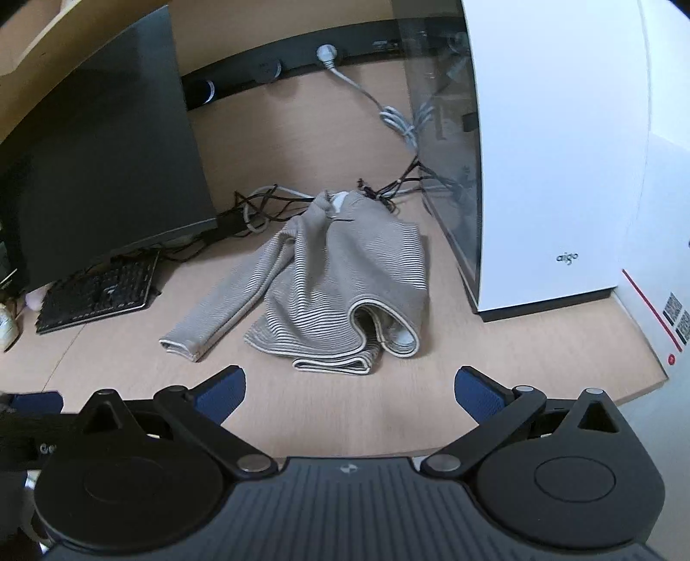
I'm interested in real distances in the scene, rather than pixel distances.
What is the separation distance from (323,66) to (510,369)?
1.848ft

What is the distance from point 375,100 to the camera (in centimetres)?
53.7

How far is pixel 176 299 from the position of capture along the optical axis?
53.0 cm

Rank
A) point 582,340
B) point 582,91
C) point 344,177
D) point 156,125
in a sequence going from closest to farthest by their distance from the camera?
point 582,91, point 582,340, point 156,125, point 344,177

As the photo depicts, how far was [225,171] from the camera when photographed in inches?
24.05

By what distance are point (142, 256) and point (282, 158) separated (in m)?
0.370

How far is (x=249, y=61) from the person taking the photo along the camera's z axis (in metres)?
0.469

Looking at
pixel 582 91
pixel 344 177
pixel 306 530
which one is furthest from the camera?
pixel 344 177

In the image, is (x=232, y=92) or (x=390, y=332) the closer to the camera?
(x=390, y=332)

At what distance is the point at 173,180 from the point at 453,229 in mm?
428

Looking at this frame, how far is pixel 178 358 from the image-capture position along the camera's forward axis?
1.312 feet

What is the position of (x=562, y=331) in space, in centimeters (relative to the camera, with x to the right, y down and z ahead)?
(23.0, 4.3, 29.5)

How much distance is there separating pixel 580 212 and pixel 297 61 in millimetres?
523

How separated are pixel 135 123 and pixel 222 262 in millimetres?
322

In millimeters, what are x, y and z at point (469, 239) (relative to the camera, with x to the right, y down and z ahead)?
(132, -58, 338)

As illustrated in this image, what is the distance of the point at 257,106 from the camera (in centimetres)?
53.8

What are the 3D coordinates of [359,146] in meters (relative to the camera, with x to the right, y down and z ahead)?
(0.018, -0.291, 0.598)

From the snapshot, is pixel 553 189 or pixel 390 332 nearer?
pixel 553 189

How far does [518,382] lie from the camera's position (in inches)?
10.51

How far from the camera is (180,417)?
6.9 cm

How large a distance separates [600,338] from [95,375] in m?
0.724

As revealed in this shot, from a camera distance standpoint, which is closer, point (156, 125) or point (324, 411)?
point (324, 411)

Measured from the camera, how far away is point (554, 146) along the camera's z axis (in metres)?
0.215
